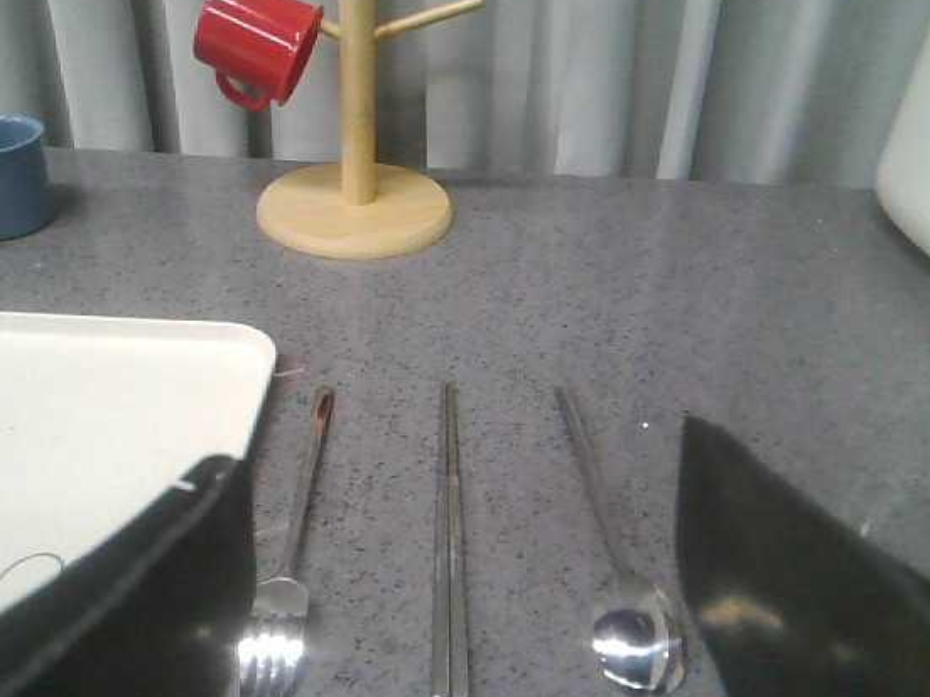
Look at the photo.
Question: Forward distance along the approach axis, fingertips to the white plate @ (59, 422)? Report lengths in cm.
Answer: Around 26.8 cm forward.

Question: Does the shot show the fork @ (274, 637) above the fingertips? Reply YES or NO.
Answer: NO.

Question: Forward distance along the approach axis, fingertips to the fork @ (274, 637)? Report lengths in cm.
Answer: Around 15.8 cm forward.

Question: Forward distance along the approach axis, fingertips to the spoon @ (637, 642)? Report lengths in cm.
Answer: Around 16.4 cm forward.

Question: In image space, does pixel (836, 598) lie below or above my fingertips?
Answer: Pixel (836, 598) appears below the fingertips in the photo.

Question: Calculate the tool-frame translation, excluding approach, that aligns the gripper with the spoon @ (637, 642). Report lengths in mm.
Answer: Shift 69 mm right and 181 mm down.

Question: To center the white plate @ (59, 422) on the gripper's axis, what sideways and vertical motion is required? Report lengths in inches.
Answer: You'd move 8.0 in left and 5.6 in down.

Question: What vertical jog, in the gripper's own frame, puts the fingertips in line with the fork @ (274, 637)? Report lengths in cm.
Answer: It's 17.4 cm down in the gripper's frame.

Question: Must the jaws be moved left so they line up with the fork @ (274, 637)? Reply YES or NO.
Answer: YES

